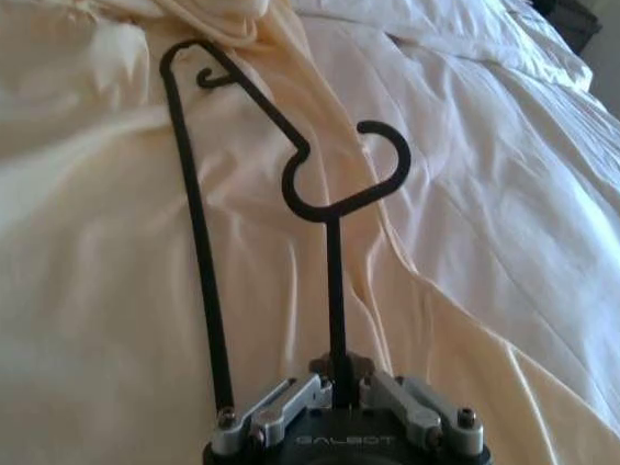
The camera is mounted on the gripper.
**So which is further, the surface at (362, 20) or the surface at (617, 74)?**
The surface at (617, 74).

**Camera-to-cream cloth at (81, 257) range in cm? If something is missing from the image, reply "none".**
21.9 centimetres.

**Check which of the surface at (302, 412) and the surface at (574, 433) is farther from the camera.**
The surface at (574, 433).

